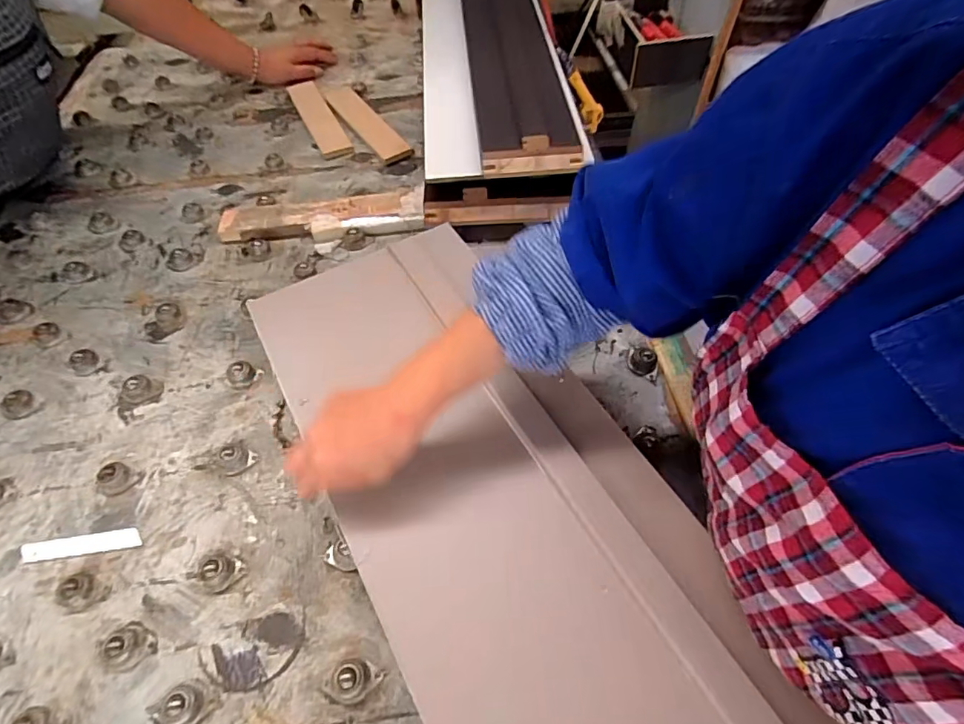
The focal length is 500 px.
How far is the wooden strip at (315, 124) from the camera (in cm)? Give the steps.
Edges: (297, 83), (341, 155)
True size across the view ≈ 14.1 cm
Size in the image = sqrt((341 - 297)^2 + (155 - 83)^2) = 84 px
Distance from the camera = focal length * true size / size in the image = 500 * 14.1 / 84 = 83.9 cm
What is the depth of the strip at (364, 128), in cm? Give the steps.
Edges: (331, 86), (401, 159)
True size across the view ≈ 16.7 cm
Size in the image = sqrt((401 - 331)^2 + (159 - 86)^2) = 101 px
Distance from the camera = focal length * true size / size in the image = 500 * 16.7 / 101 = 82.7 cm
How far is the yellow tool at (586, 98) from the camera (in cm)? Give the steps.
Edges: (574, 70), (596, 132)
True size across the view ≈ 12.6 cm
Size in the image = sqrt((596 - 574)^2 + (132 - 70)^2) = 66 px
Distance from the camera = focal length * true size / size in the image = 500 * 12.6 / 66 = 95.5 cm
